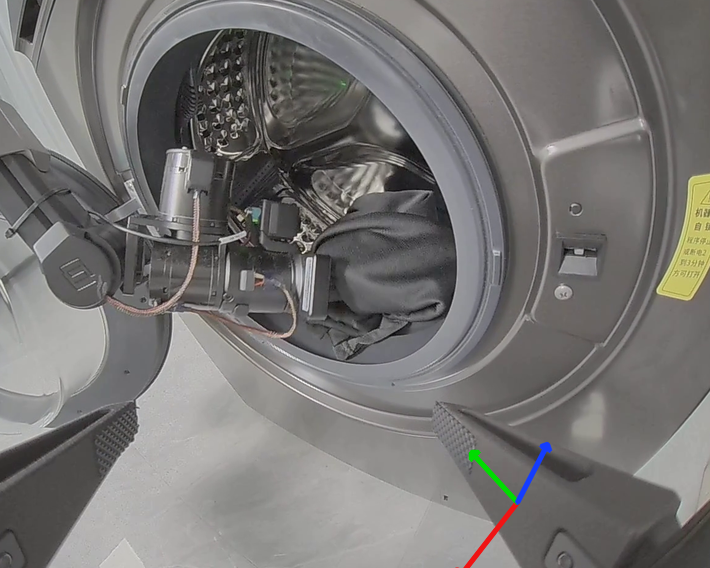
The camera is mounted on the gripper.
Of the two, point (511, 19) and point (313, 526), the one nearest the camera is point (511, 19).
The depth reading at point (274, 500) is 0.49m.
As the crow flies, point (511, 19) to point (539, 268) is 0.10m.
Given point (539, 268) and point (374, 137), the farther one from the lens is point (374, 137).
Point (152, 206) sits 0.28m from the camera.
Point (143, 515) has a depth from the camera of 0.47m.
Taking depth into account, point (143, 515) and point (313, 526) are 0.35m apart.
